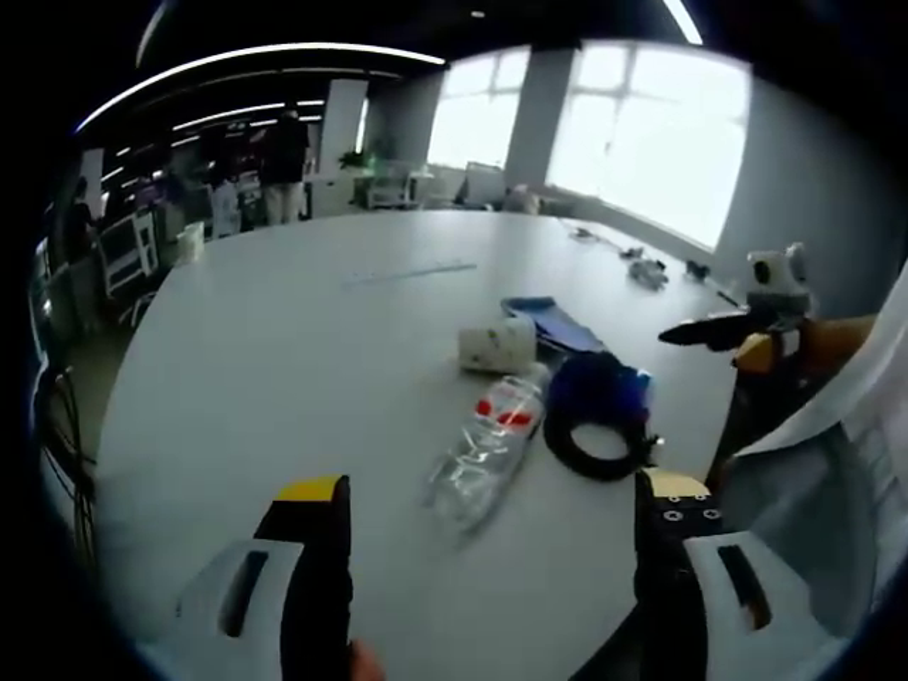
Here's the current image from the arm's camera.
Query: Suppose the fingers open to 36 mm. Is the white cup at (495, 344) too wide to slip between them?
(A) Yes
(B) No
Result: (A)
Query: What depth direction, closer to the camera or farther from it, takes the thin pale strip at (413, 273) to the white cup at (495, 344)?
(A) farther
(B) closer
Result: (B)
